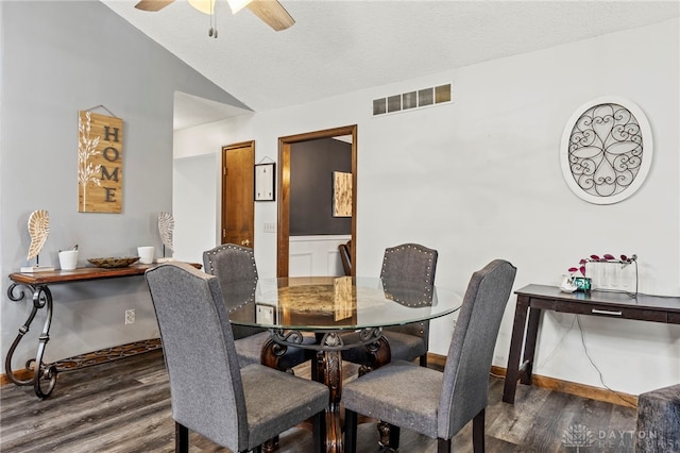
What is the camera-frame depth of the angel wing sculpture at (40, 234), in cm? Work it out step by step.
Opposite edges: (35, 210), (35, 258)
Real span across the line of sight ≈ 35.4 cm
Span in the image = 258 - 210 = 48 px
Focal length ≈ 420 px
Distance from the camera = focal length * real span / span in the image = 420 * 35.4 / 48 = 309.8 cm
